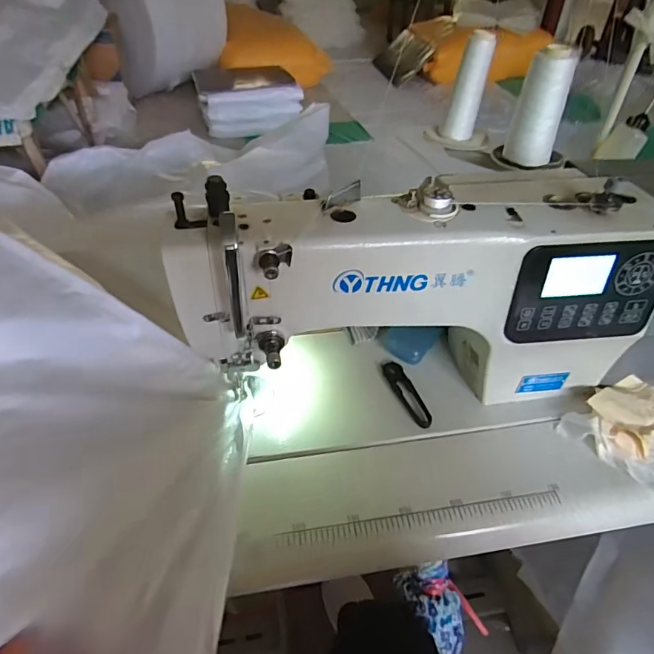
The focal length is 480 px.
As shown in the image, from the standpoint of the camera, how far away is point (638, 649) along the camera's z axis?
603mm

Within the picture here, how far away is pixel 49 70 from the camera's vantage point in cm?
189.0

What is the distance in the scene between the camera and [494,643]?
1001mm

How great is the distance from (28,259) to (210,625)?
0.483 meters

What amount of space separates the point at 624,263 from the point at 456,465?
0.248 m

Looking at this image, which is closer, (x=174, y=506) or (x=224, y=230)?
(x=224, y=230)

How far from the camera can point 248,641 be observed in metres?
1.025

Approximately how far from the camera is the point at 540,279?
430 mm

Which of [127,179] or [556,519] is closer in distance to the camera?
[556,519]

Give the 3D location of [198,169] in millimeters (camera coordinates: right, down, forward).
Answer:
(-466, -570, 1745)

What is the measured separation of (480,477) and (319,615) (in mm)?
653

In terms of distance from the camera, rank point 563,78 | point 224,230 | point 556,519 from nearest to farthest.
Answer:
point 224,230, point 556,519, point 563,78

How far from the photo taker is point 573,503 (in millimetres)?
476

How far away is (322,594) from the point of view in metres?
0.984

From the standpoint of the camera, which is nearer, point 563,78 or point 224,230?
point 224,230

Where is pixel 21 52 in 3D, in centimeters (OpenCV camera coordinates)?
(-119.4, -107.5, 188.6)

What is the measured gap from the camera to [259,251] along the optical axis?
381mm

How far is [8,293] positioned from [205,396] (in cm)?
27.6

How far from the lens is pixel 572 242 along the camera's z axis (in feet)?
1.358

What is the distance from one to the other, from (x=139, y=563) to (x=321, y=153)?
1721mm

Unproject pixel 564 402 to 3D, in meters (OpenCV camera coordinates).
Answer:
(0.273, 0.087, 0.554)

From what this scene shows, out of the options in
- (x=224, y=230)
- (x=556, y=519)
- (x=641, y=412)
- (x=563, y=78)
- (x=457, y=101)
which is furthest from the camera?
(x=457, y=101)

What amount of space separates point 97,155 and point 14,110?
314mm
